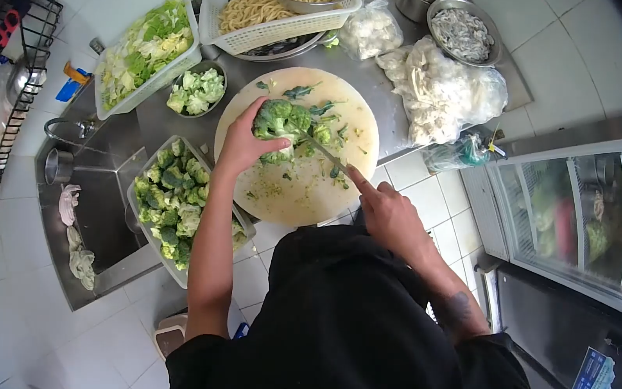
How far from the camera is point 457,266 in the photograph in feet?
4.590

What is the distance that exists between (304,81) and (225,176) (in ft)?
0.992

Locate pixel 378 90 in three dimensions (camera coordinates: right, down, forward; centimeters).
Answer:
(18.5, -29.1, 61.0)

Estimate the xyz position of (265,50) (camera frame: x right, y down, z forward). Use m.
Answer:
(-0.116, -0.377, 0.543)

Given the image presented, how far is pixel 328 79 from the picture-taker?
1.677 ft

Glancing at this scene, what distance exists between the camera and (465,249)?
54.23 inches

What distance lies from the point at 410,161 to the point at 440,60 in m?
0.955

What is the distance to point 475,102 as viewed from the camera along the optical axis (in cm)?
52.8

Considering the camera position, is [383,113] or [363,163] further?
[383,113]

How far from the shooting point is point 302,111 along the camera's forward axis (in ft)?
1.402

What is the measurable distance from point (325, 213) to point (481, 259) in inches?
59.01

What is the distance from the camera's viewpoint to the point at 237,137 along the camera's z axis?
1.192 ft

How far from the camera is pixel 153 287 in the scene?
1.053m

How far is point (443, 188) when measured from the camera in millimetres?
1396

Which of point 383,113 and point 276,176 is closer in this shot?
point 276,176

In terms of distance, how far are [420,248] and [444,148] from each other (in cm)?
77.5

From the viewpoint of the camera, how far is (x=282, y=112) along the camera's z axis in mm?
401

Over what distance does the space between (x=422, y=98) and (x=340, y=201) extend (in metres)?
0.360

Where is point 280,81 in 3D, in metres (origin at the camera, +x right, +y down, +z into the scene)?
(-0.069, -0.262, 0.515)

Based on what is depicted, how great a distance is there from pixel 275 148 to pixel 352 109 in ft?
0.705
